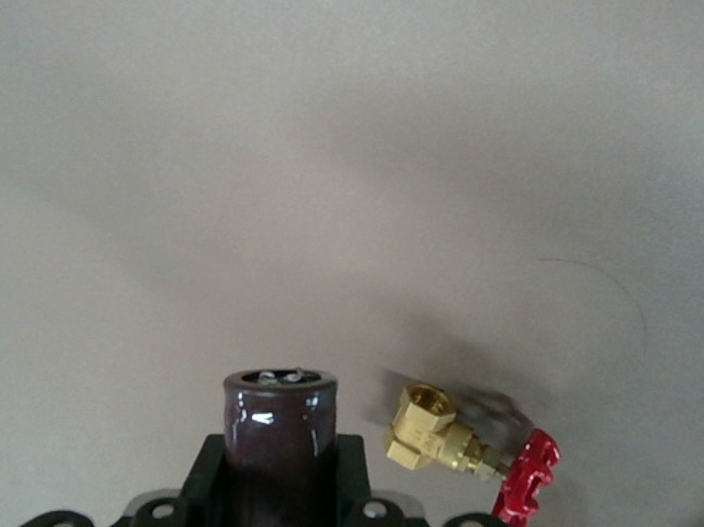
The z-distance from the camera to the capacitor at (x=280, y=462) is 130 millimetres.
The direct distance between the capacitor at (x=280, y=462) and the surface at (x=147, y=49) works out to 200 millimetres.
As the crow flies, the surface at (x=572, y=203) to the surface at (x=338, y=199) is 101 millimetres.
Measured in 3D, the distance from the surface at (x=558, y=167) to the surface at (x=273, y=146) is 123 millimetres.
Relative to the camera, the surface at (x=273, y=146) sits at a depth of 254 millimetres.
